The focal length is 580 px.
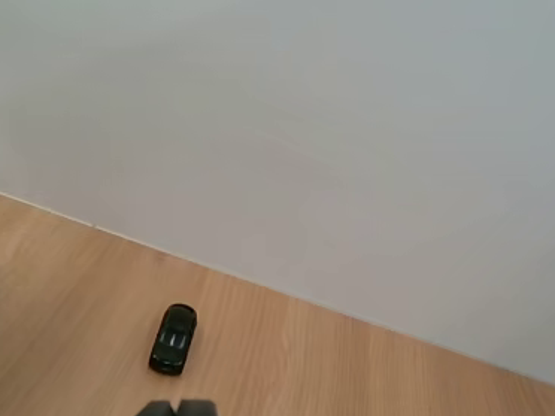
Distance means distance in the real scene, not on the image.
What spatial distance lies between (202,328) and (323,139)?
18.8 centimetres

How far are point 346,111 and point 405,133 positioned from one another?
5.0 cm

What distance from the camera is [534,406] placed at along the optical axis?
530 millimetres

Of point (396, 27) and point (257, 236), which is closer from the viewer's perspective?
point (396, 27)

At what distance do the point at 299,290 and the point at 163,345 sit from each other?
0.560ft

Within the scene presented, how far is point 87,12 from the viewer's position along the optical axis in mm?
467

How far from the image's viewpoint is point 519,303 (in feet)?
1.748

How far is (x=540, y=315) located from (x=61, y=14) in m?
0.491

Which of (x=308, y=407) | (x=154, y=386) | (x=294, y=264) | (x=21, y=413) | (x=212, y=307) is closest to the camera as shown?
(x=21, y=413)

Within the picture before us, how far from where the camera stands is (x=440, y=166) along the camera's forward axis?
485 millimetres

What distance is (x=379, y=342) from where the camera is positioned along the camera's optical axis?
0.541 meters

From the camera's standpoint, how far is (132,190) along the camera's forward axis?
0.534 meters

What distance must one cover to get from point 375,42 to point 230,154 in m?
0.148

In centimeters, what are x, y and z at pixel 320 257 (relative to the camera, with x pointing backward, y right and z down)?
(-53.9, 3.9, 4.6)

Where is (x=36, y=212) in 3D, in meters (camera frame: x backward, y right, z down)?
(-0.550, -0.234, 0.004)

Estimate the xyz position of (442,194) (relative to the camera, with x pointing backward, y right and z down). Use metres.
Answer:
(-0.496, 0.137, -0.010)

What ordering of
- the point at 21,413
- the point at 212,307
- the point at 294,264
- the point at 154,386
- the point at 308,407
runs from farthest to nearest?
the point at 294,264 > the point at 212,307 > the point at 308,407 > the point at 154,386 > the point at 21,413

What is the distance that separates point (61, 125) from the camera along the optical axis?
0.515m

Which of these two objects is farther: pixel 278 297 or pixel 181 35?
pixel 278 297

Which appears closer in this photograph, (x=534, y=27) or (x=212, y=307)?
(x=534, y=27)

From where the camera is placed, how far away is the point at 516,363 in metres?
0.562

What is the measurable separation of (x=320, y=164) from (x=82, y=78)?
0.699 ft

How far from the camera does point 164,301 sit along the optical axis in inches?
19.52
